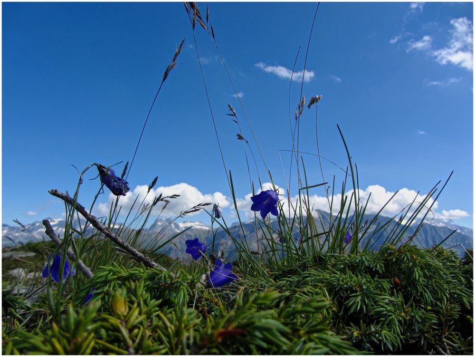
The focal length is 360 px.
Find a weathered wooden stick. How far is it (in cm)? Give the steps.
Location: (107, 230)
Edges: (50, 189), (166, 269)
Apparent size = sqrt((166 - 50)^2 + (269 - 189)^2) = 141 px
Real size ≈ 9.7 cm
Distance from the camera = focal length * real size / apparent size = 360 * 9.7 / 141 = 24.8 cm
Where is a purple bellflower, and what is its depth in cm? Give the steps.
Location: (56, 268)
Edges: (44, 267), (75, 271)
Apparent size = sqrt((75 - 44)^2 + (271 - 267)^2) = 31 px
Real size ≈ 2.4 cm
Distance from the camera = focal length * real size / apparent size = 360 * 2.4 / 31 = 27.9 cm
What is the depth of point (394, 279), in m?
0.254
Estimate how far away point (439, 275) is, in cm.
24.5
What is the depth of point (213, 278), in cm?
26.4
